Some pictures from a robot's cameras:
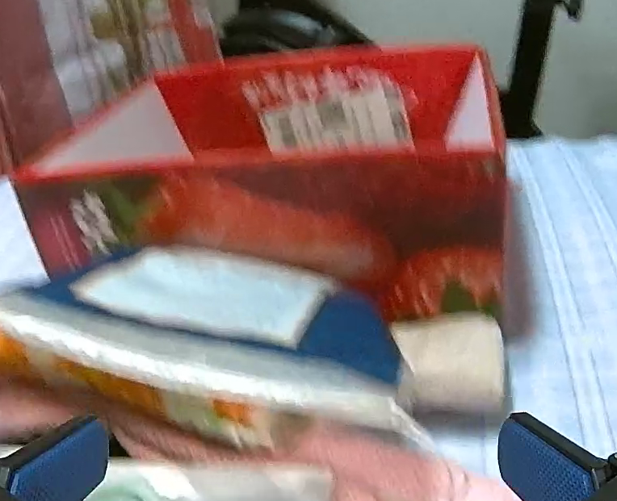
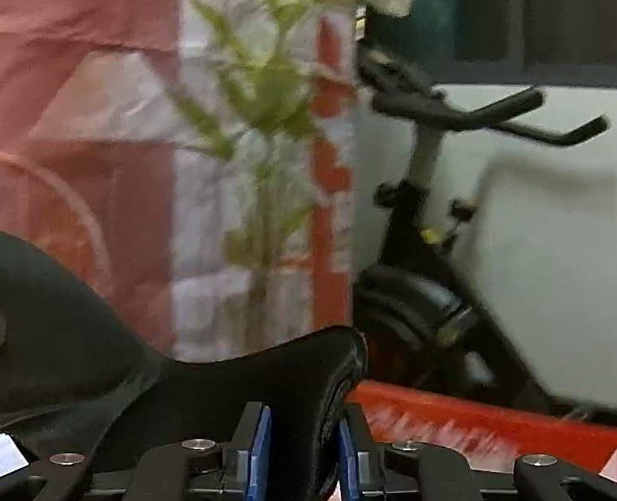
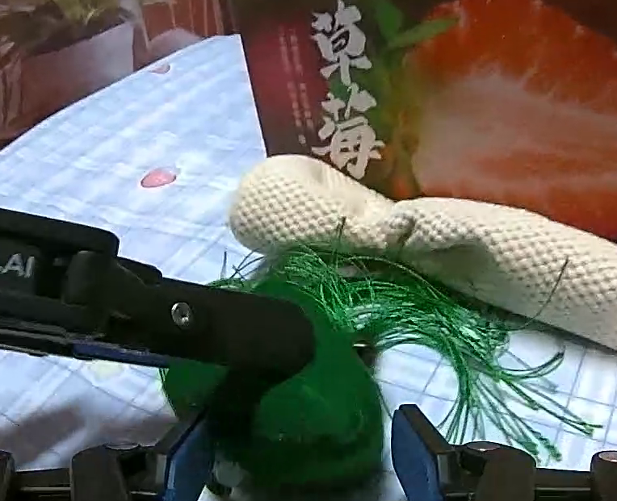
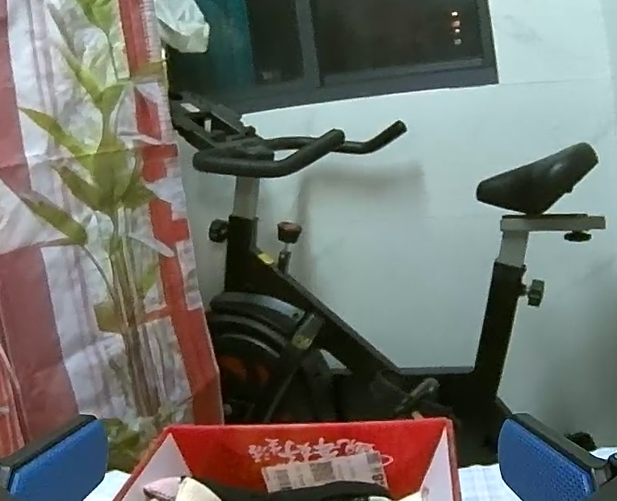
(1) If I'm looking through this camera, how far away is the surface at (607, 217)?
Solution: 125.6 cm
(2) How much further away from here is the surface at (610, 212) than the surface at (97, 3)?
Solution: 25.1 cm
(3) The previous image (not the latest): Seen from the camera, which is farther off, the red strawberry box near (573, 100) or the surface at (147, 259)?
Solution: the surface at (147, 259)
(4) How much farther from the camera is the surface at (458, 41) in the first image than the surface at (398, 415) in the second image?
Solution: 85.8 cm
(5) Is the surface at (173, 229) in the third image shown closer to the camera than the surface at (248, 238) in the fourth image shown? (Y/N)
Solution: Y
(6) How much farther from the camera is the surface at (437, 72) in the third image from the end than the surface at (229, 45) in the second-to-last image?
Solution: 89.4 cm
